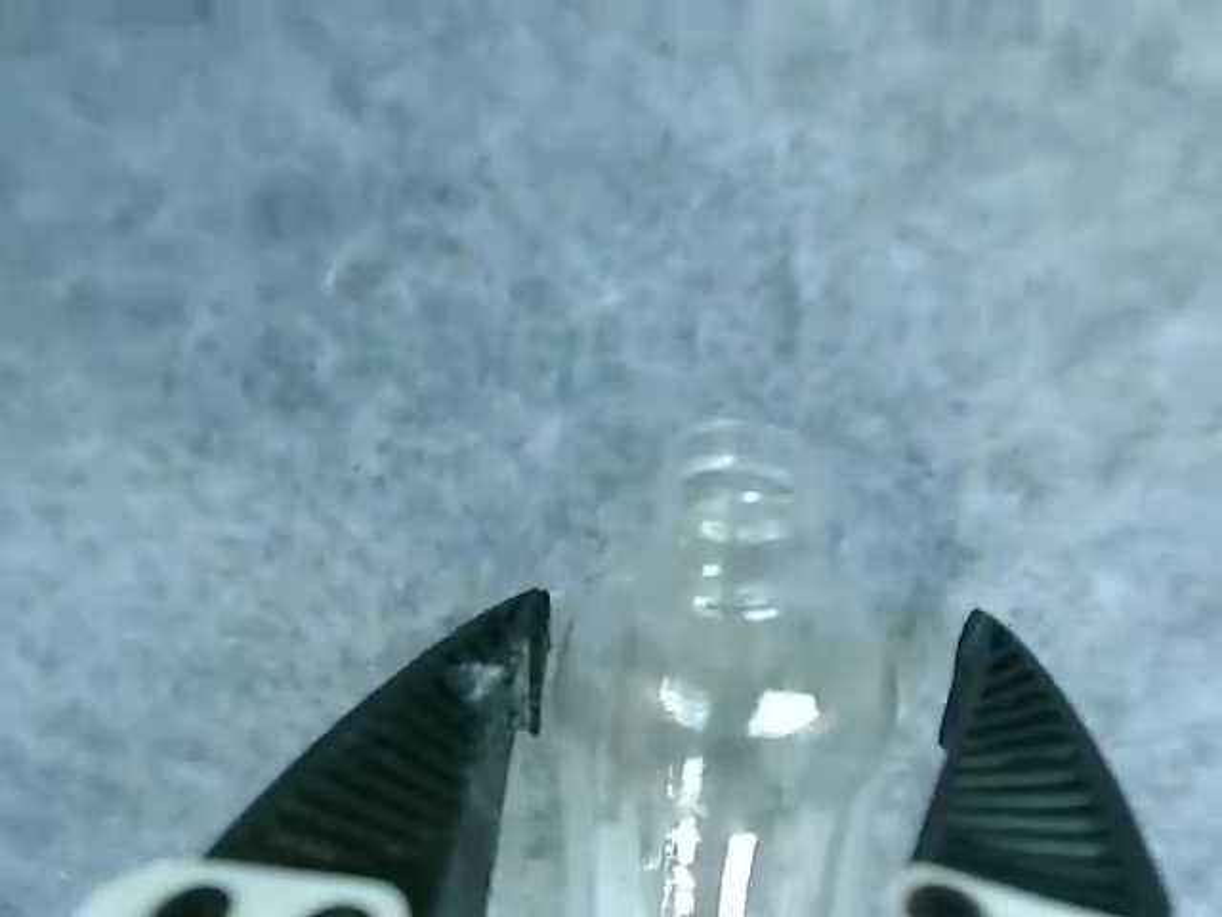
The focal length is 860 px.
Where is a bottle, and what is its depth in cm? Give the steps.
Pixel: (722, 717)
Endpoints: (558, 668), (890, 668)
Apparent span = 890 - 558 = 332 px
True span: about 4.9 cm
Depth = focal length * true span / apparent span = 860 * 4.9 / 332 = 12.7 cm
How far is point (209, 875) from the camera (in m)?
0.071
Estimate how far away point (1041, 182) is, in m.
0.095
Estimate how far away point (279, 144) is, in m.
0.100
